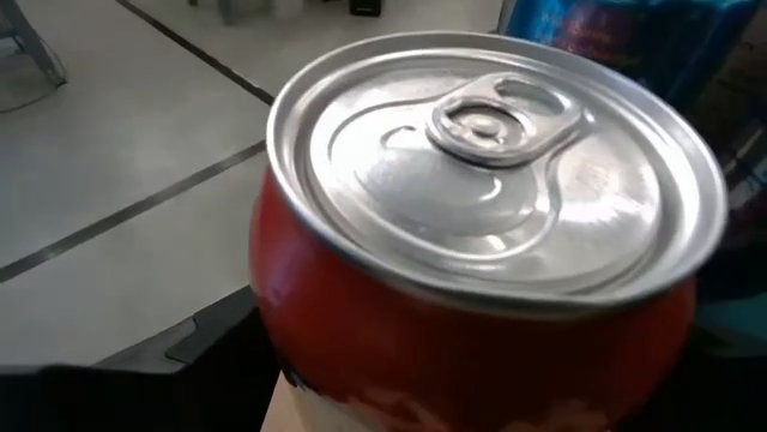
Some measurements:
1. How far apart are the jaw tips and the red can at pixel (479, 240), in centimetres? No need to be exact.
4 cm
